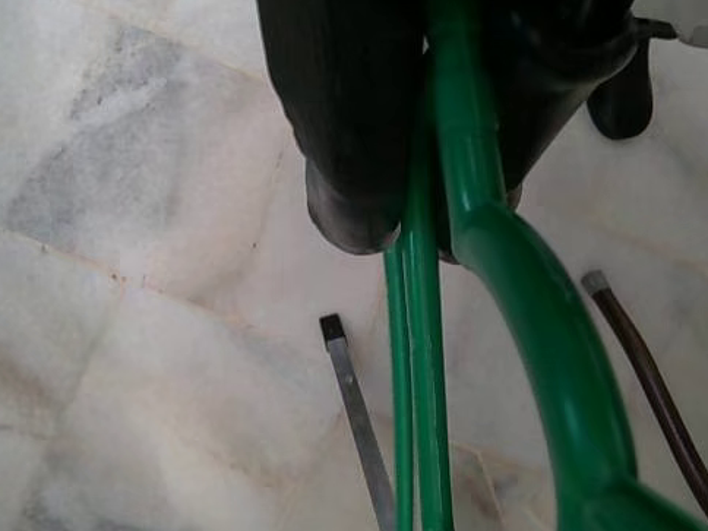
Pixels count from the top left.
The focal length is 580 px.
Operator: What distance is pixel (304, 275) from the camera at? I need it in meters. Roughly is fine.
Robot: roughly 0.62 m
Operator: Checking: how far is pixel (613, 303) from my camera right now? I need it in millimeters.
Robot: roughly 599 mm
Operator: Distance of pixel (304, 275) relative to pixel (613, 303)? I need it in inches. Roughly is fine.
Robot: roughly 13 in
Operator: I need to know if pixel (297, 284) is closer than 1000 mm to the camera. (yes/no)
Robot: yes
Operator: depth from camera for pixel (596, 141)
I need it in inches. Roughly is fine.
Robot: roughly 25 in
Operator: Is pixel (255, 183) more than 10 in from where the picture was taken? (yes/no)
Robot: yes
